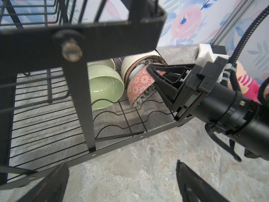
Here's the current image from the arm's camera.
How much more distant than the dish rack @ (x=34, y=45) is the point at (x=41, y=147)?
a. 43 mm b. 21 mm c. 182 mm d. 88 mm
c

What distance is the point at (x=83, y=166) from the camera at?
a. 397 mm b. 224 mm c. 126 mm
b

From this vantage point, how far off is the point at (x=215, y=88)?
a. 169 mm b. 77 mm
a

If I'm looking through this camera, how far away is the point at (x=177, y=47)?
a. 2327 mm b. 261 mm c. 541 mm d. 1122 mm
c

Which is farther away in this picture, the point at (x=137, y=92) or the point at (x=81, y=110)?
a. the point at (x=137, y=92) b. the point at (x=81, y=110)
a

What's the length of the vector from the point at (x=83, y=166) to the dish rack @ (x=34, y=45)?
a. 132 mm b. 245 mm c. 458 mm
b

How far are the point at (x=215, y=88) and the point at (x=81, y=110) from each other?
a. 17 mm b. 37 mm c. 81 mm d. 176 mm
d

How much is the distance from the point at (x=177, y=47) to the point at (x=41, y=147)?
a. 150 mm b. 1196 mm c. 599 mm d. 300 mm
c

